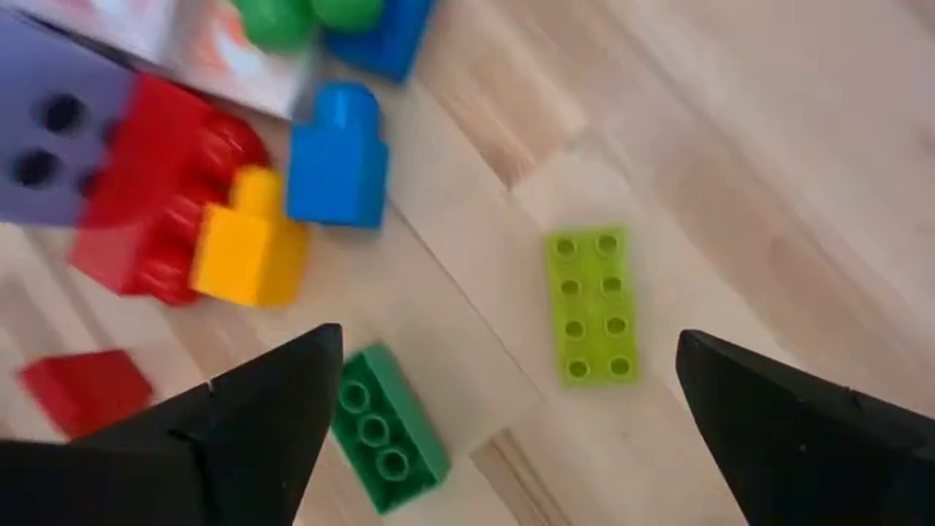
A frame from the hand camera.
<question>Should a hand pushing the dark green brick at column 383, row 431 toward the gripper rest on its right side, camera's view?</question>
<answer>No.</answer>
<question>If a banner gradually covered the image from the top down, which of the lime brick at column 593, row 304 or the blue brick at column 336, row 155 would be hidden first?</question>
<answer>The blue brick.</answer>
<question>In the camera image, which way should you not move to go from the lime brick at column 593, row 304 toward the blue brick at column 336, row 155, left or right?</question>
<answer>Right.</answer>
<question>Which piece, left or right, would the blue brick at column 336, row 155 land in if the picture were sliced top to bottom at a point between the lime brick at column 593, row 304 and the blue brick at column 336, row 155?</question>
<answer>Left.</answer>
<question>Sweeping upward from the bottom border of the picture, would the blue brick at column 336, row 155 be reached before the lime brick at column 593, row 304?</question>
<answer>No.</answer>
